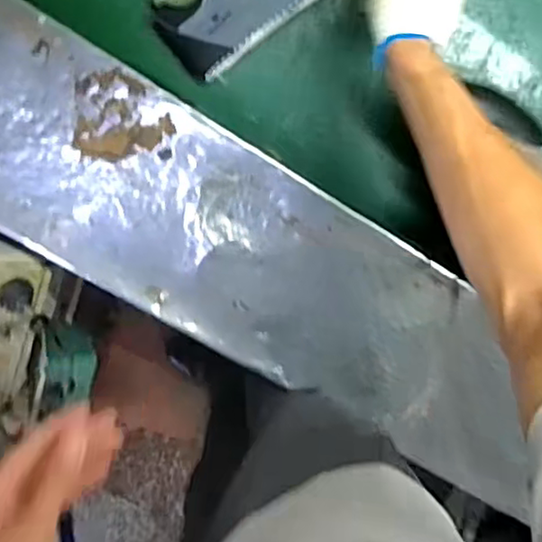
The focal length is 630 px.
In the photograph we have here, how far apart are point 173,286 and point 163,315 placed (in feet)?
0.12

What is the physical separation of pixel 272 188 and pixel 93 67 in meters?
0.23

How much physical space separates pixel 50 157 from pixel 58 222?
0.07 m

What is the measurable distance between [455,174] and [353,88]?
0.31 meters

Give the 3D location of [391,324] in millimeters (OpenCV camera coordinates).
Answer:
(148, 58, 784)

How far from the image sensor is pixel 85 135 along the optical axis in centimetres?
70.7

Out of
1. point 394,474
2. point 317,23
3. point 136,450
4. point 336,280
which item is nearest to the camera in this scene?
point 394,474

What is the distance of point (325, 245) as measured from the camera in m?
0.75

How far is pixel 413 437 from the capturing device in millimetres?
827

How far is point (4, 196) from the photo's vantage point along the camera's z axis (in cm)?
73.5

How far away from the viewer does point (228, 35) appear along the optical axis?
0.64m

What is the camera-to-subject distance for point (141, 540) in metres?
1.76

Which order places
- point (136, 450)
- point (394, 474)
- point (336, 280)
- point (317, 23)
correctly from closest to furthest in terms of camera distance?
point (394, 474) < point (317, 23) < point (336, 280) < point (136, 450)

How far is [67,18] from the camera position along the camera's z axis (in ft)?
2.29

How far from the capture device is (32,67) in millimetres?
678

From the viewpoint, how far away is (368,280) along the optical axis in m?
0.76

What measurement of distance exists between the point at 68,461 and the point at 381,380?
1.356 ft

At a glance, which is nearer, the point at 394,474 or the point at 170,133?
the point at 394,474

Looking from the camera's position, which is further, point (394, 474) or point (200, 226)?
point (200, 226)

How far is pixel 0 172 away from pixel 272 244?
1.011 ft

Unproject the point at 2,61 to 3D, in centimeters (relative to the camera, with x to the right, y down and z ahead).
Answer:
(-28.5, -22.6, 67.9)

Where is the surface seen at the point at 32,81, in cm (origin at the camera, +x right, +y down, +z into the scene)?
(-25.4, -20.7, 68.5)

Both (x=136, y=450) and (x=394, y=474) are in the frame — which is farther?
(x=136, y=450)
